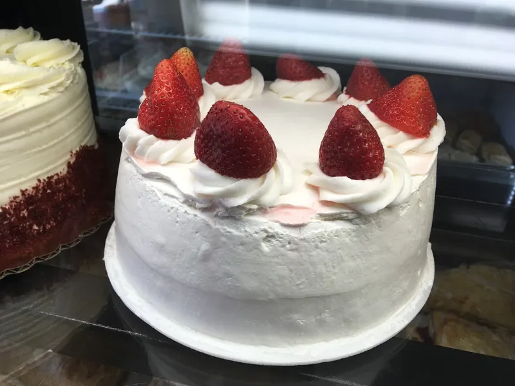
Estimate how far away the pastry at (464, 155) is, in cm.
49.8
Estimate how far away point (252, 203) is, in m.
0.305
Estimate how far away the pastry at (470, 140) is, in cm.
49.3
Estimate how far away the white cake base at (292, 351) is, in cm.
31.9
